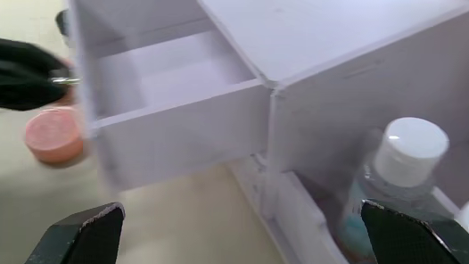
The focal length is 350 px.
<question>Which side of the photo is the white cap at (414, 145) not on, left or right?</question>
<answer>left</answer>
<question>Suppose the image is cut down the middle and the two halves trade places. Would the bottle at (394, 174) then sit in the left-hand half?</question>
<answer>yes</answer>
